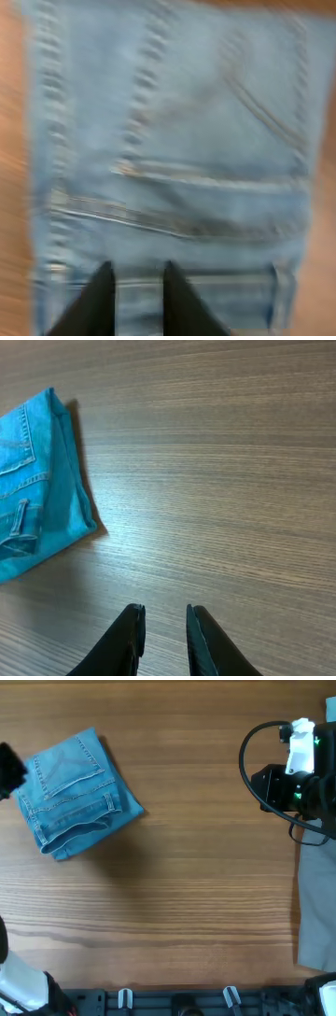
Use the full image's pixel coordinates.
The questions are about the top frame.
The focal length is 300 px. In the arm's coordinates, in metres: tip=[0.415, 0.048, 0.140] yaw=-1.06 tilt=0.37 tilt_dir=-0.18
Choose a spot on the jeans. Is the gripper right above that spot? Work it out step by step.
Jeans: at (179, 140)
Going straight down, the gripper lands at: (94, 178)
Offset right in the image ~ 0.072 m
Offset up in the image ~ 0.030 m
Image right, in the arm's axes = (cos(yaw), sin(yaw)) = (cos(-1.06), sin(-1.06)) = (0.489, -0.872)
Image up, in the arm's axes = (-sin(yaw), cos(yaw)) = (0.872, 0.489)
Move = offset right * image right + offset up * image up = 0.072 * (0.489, -0.872) + 0.030 * (0.872, 0.489) = (0.061, -0.048) m
Target = tip + move = (0.415, 0.048) + (0.061, -0.048) = (0.476, 0.000) m
Distance to move = sqrt(0.061**2 + (-0.048)**2) = 0.078 m
Lined up (within 0.02 m)? 0.078 >= 0.02, so no
